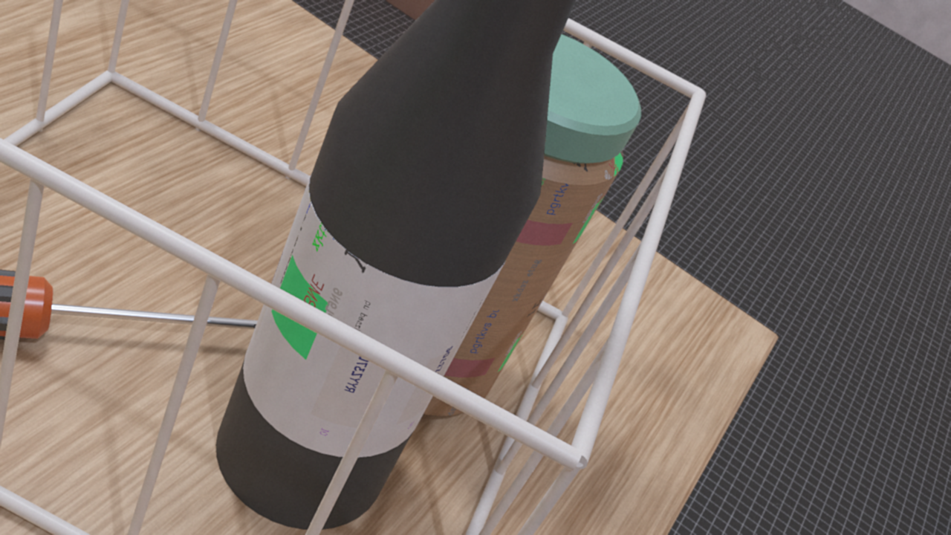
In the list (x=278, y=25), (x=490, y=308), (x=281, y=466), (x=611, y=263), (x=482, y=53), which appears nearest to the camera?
(x=482, y=53)

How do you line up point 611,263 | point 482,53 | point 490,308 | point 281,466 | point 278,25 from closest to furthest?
point 482,53 → point 281,466 → point 490,308 → point 611,263 → point 278,25

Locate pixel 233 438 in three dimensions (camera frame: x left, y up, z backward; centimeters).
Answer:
(7.8, -5.5, -34.7)

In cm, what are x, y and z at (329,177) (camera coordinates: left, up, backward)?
(3.8, 2.3, -28.1)

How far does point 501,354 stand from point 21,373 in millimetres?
164

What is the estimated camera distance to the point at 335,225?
28.3cm

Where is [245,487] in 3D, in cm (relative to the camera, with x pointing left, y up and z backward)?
(7.4, -7.1, -34.9)

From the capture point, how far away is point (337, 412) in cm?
31.6

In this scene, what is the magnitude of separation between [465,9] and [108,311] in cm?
18.9

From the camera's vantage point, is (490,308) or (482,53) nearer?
(482,53)

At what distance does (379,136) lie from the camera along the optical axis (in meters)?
0.268

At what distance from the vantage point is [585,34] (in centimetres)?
40.5

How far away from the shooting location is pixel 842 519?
1.507 m

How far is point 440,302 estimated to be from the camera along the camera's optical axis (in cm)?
29.1

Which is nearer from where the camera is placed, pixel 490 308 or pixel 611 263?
pixel 490 308

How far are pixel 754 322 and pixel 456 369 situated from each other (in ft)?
0.696

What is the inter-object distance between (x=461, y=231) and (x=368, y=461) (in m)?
0.098

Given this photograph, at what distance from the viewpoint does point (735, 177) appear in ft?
6.975

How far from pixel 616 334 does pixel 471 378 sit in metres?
0.125

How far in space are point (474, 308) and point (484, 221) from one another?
4.0 cm

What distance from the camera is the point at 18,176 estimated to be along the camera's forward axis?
1.384 ft

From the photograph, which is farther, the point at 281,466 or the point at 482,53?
the point at 281,466

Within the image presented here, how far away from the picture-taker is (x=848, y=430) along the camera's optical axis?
5.457 ft
